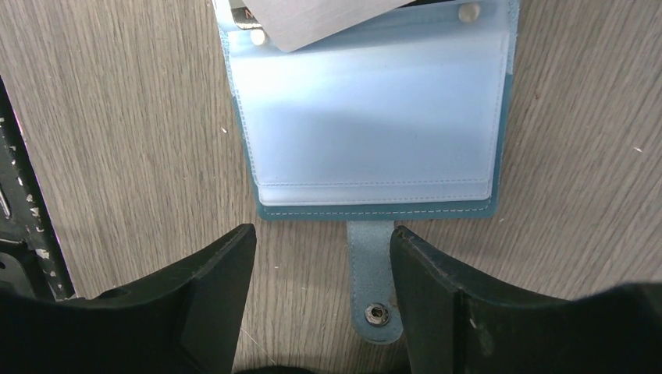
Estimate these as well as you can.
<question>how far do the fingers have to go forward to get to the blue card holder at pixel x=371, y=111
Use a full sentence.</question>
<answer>Counting only the direction the gripper points, the blue card holder at pixel x=371, y=111 is ahead of the jaw tips by 1.9 cm.</answer>
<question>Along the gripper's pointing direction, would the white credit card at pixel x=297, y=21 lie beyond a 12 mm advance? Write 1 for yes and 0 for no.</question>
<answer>1</answer>
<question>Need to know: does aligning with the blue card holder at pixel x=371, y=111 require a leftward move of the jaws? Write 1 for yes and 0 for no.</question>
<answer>0</answer>
